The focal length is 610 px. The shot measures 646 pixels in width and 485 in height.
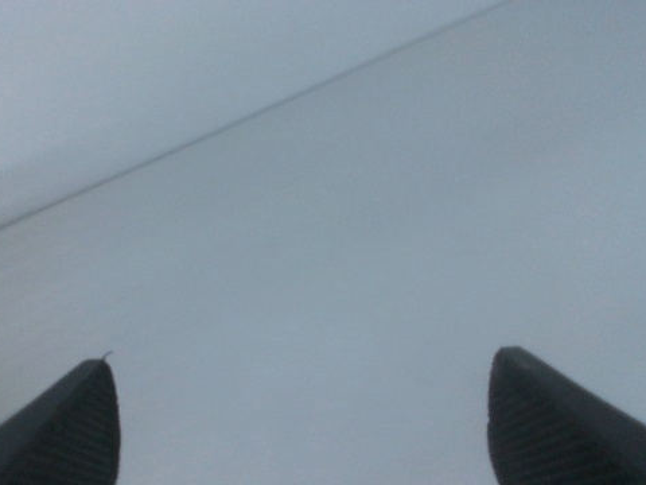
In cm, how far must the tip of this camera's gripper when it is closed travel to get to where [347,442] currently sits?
32.4

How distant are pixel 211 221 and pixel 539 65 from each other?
338 millimetres

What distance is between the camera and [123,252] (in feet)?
1.675

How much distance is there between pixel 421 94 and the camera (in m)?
0.577

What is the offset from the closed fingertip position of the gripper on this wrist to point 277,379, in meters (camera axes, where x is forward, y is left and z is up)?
(0.330, 0.031, -0.072)

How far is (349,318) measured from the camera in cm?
47.0

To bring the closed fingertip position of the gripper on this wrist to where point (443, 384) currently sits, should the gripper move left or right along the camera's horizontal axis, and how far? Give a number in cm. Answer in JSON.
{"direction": "right", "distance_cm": 8.9}

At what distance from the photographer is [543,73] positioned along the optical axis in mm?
581

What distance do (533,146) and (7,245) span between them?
46.5 cm

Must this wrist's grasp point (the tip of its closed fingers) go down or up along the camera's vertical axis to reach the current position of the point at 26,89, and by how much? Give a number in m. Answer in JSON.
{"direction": "up", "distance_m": 0.141}

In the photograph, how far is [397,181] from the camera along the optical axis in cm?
53.1

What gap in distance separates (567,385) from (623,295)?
411 mm

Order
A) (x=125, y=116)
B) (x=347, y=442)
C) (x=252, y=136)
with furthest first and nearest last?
1. (x=252, y=136)
2. (x=125, y=116)
3. (x=347, y=442)

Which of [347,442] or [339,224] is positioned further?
[339,224]

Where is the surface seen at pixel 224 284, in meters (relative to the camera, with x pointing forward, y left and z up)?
(0.490, 0.080, -0.034)

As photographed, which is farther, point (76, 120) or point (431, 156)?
point (431, 156)

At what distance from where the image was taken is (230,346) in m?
0.463

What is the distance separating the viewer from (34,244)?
0.519m

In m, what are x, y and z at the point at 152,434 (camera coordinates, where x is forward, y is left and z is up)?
(0.433, 0.122, -0.138)

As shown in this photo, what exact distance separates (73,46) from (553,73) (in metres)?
0.420

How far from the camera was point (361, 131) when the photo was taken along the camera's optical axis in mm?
560

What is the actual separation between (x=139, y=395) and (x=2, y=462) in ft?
1.286

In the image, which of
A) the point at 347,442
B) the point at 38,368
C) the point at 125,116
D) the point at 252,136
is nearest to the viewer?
the point at 347,442

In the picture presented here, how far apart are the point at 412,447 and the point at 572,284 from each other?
0.176 m

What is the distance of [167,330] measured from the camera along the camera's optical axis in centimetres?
47.3

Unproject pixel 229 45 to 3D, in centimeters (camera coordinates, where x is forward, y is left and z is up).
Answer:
(49.9, 7.7, 16.2)

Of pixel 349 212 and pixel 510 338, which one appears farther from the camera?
pixel 349 212
